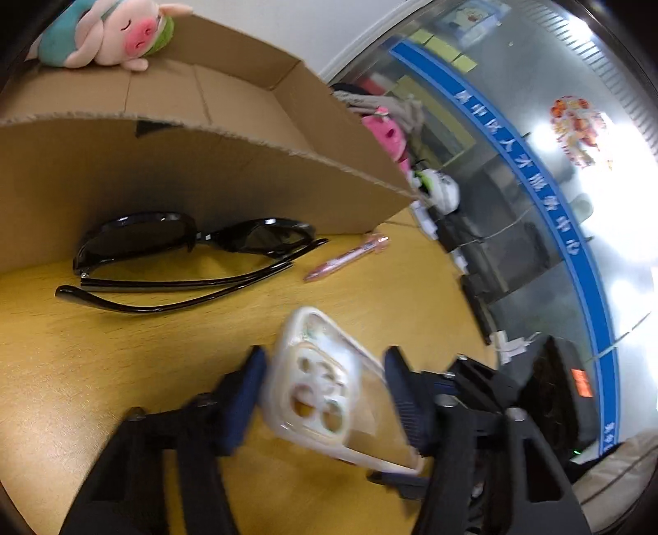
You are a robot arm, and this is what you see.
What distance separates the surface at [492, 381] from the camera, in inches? Close to 7 in.
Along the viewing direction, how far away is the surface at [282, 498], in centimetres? About 9 cm.
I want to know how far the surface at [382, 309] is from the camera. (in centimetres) I'd say 24 cm.
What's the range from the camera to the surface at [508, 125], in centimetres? Maybe 55 cm.
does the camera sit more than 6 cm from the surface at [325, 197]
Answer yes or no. Yes
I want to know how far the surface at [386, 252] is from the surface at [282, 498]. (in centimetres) roughly 30 cm
